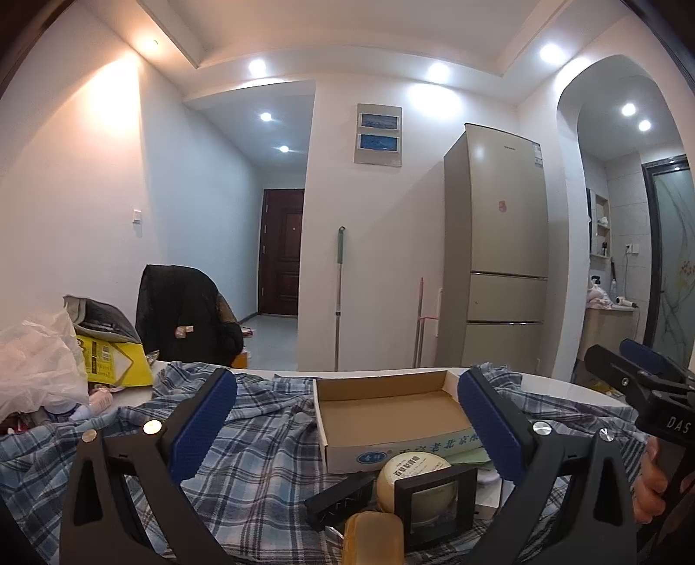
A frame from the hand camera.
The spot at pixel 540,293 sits 1.2 metres from the camera.
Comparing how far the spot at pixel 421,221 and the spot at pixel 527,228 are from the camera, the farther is the spot at pixel 421,221.
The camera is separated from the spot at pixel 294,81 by 1.6 metres.
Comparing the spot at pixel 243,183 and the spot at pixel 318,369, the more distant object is the spot at pixel 243,183.
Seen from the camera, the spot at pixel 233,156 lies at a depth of 2.9 metres.
